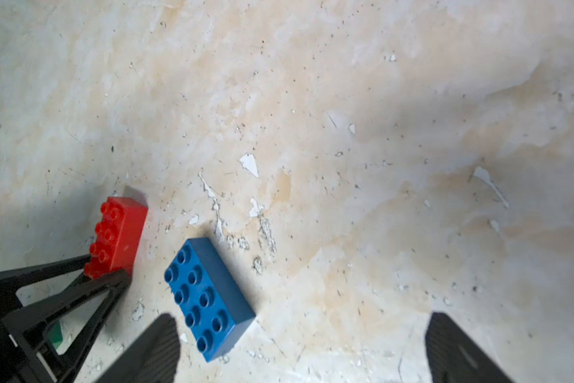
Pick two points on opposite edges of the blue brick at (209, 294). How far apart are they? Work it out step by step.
Physical size ≈ 3.7 cm
Edge pixels: (182, 311), (234, 280)
Apparent size = √((234 - 182)² + (311 - 280)²) = 61 px
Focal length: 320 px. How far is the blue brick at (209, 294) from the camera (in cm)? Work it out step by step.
Distance from the camera = focal length × physical size / apparent size = 320 × 3.7 / 61 = 19.4 cm
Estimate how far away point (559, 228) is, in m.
0.133
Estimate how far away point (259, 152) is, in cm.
22.3
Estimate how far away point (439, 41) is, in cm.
17.2
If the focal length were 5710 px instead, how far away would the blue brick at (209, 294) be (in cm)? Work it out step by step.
Distance from the camera = focal length × physical size / apparent size = 5710 × 3.7 / 61 = 346.3 cm
